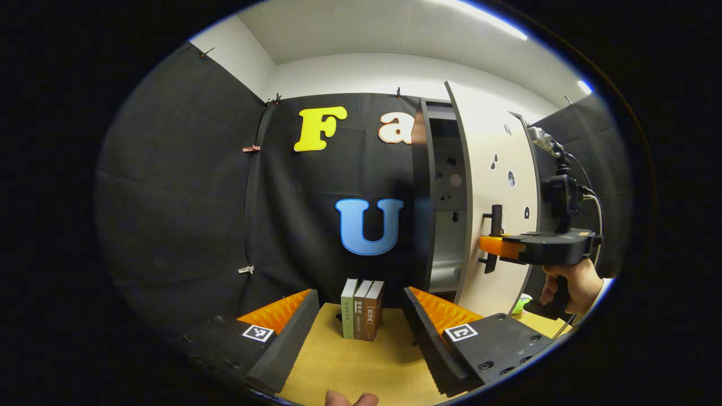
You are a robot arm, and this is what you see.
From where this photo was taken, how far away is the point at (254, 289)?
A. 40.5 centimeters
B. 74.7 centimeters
B. 74.7 centimeters
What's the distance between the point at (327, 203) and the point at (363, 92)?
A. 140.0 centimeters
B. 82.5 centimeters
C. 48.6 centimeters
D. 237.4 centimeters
B. 82.5 centimeters
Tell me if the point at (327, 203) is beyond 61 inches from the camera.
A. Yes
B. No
B. No
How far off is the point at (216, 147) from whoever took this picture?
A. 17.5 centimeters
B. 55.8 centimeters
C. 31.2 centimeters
B. 55.8 centimeters
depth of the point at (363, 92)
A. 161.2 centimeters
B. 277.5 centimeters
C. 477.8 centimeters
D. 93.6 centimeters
D. 93.6 centimeters
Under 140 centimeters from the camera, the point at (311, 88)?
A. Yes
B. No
A. Yes
